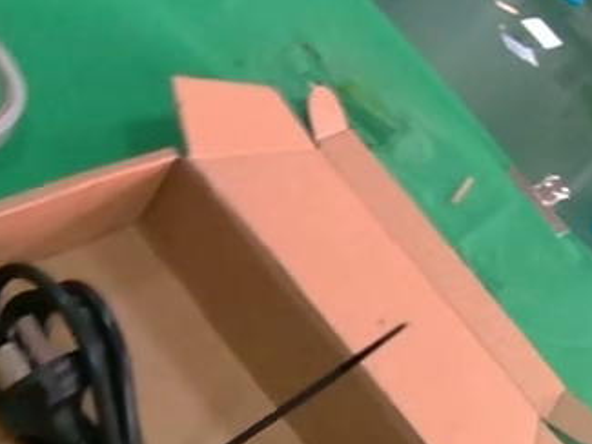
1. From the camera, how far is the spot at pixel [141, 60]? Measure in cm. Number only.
44.1
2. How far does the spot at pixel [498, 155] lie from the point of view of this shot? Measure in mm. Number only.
656
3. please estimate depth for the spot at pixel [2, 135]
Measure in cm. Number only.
32.9
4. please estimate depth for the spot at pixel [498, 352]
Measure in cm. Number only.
47.1
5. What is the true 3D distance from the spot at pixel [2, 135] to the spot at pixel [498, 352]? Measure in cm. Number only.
33.0
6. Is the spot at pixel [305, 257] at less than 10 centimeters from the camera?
no
